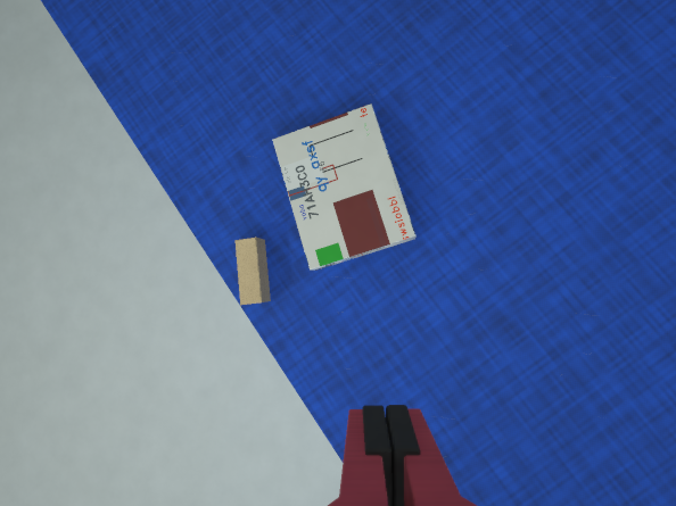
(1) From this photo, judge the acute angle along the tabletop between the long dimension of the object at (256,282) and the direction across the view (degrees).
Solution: 83 deg
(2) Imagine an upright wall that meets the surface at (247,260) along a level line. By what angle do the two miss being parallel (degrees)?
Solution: 90 deg
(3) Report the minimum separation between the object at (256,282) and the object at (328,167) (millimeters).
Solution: 45 millimetres
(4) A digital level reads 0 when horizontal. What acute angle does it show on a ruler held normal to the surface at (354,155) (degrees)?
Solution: 90 deg
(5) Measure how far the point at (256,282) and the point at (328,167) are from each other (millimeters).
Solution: 135 millimetres
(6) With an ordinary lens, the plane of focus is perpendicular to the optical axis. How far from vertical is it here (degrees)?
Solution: 79 deg
